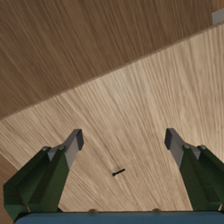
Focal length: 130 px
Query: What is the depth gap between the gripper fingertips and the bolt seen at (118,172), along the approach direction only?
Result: Looks like 6.9 centimetres.
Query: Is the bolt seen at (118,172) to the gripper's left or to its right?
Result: Confirmed: left.
